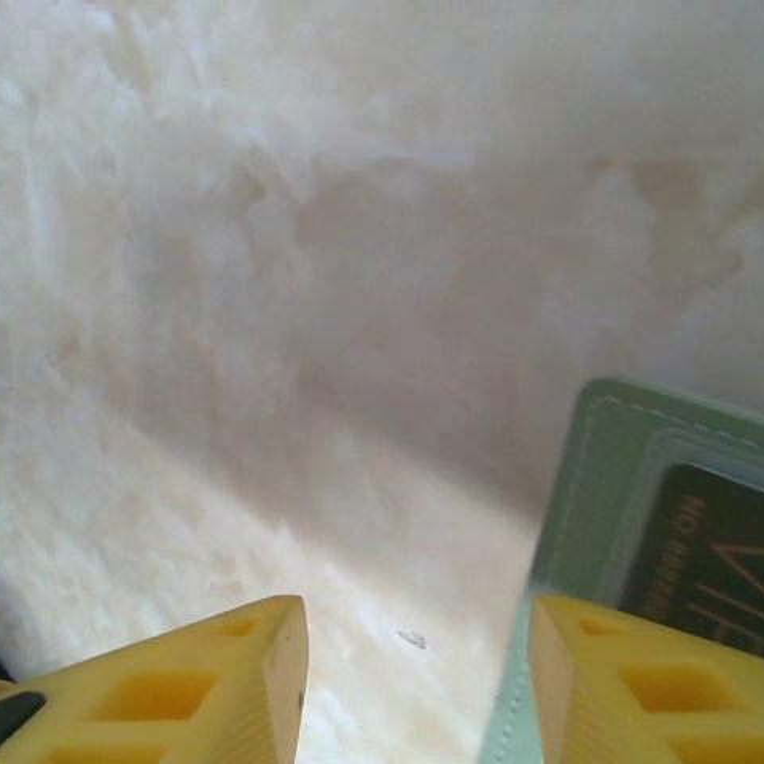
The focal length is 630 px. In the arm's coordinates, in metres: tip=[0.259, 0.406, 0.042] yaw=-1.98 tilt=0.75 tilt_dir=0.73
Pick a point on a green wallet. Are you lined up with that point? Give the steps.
Green wallet: at (758, 534)
Going straight down, the gripper lands at: (520, 559)
Offset right in the image ≈ 0.040 m
Offset up in the image ≈ 0.018 m
Image right, in the arm's axes = (cos(yaw), sin(yaw)) = (cos(-1.98), sin(-1.98)) = (-0.398, -0.917)
Image up, in the arm's axes = (-sin(yaw), cos(yaw)) = (0.917, -0.398)
Move = offset right · image right + offset up · image up = 0.040 · (-0.398, -0.917) + 0.018 · (0.917, -0.398) = (0.001, -0.044) m
New position = tip + move = (0.259, 0.406) + (0.001, -0.044) = (0.260, 0.362) m
Distance to move = √(0.001² + (-0.044)²) = 0.044 m
Lined up (within 0.02 m)? 0.044 ≥ 0.02, so no
